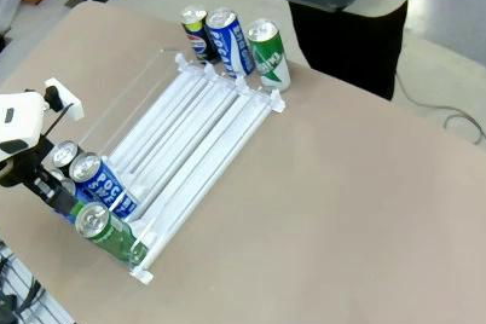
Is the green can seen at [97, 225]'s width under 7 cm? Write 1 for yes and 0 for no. 1
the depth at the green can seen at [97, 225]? Approximately 581 mm.
